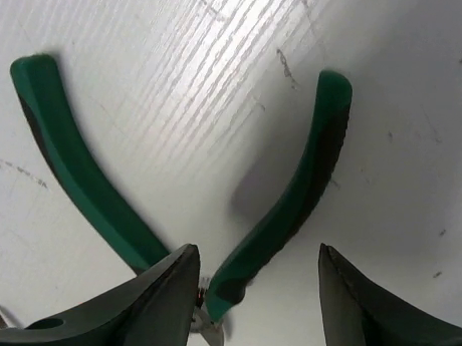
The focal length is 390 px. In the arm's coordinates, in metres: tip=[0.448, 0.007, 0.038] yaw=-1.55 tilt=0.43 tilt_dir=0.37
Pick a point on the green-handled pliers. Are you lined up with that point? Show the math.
Green-handled pliers: pixel (77, 173)
Where the gripper would land: (266, 235)
Error right in the picture ≈ -0.079 m
Error up in the picture ≈ 0.022 m
Picture right, in the arm's axes = (cos(yaw), sin(yaw)) = (cos(-1.55), sin(-1.55)) = (0.021, -1.000)
Picture up, in the arm's axes = (-sin(yaw), cos(yaw)) = (1.000, 0.021)
Move = error right * picture right + error up * picture up = -0.079 * (0.021, -1.000) + 0.022 * (1.000, 0.021) = (0.020, 0.079) m
Goal = tip + move = (0.448, 0.007) + (0.020, 0.079) = (0.468, 0.086) m
Distance to move = sqrt(0.020^2 + 0.079^2) = 0.081 m
Lined up (within 0.02 m)? 0.081 >= 0.02, so no
